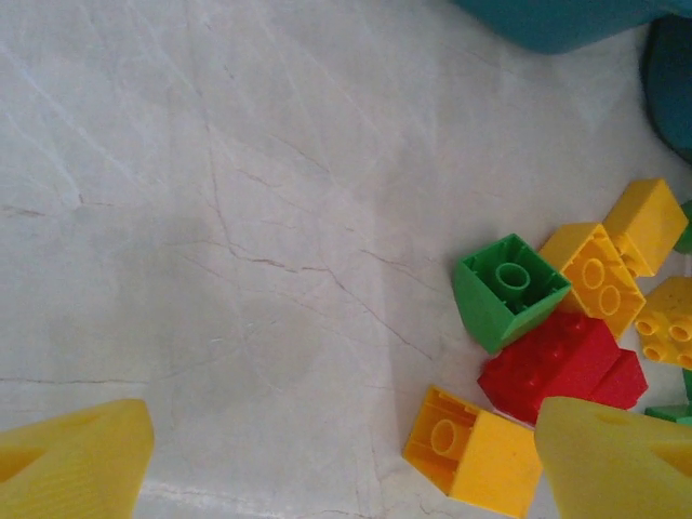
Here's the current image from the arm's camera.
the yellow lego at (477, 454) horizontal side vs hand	right
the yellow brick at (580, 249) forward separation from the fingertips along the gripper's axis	0.090 m
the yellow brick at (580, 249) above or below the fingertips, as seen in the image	above
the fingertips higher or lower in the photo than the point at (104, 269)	lower
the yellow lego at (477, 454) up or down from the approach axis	down
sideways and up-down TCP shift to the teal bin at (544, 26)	right: 0.079 m; up: 0.083 m
